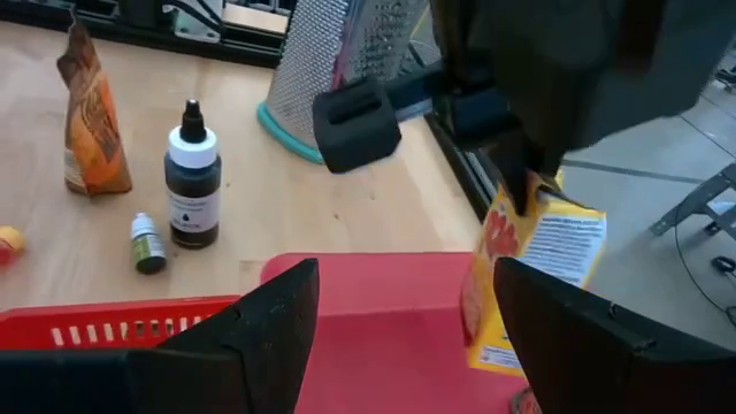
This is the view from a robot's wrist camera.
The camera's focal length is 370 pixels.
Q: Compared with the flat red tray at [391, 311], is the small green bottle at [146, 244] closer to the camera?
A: yes
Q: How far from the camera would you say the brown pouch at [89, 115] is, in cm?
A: approx. 24.2 cm
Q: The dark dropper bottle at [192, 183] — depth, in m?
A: approx. 0.236 m
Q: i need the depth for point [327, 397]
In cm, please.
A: approx. 24.1 cm
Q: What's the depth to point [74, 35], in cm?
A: approx. 22.2 cm
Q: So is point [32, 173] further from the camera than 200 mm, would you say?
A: yes
